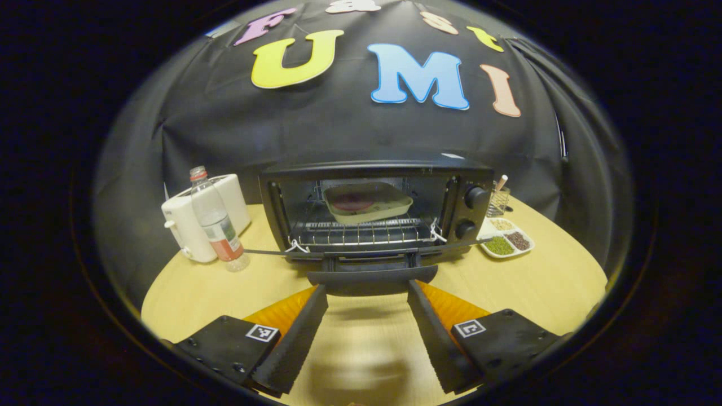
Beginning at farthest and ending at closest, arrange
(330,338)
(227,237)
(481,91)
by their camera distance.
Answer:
1. (481,91)
2. (227,237)
3. (330,338)

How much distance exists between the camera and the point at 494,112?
46.6cm

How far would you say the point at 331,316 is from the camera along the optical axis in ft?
0.713

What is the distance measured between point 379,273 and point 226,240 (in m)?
0.292

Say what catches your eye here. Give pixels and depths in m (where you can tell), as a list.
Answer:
- wooden table [536, 282]
- water bottle [217, 225]
- black electric oven [375, 211]
- small holder [499, 198]: 0.410 m
- white appliance [189, 217]

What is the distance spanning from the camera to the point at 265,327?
0.209 ft

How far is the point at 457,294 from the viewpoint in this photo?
0.234m

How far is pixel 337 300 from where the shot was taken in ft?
0.809

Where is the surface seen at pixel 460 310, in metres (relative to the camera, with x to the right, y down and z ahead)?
(0.062, 0.074, 0.082)

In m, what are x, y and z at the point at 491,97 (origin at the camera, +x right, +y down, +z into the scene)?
(0.523, -0.493, 0.445)

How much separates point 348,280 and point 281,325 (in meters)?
0.080

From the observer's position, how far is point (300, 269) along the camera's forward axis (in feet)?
1.039

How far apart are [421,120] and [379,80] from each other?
0.671ft

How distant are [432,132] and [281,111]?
0.493 m

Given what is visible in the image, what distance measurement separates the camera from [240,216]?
16.41 inches

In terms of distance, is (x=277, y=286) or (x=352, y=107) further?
(x=352, y=107)

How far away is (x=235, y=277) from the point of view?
277mm

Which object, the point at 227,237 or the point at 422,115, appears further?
the point at 422,115
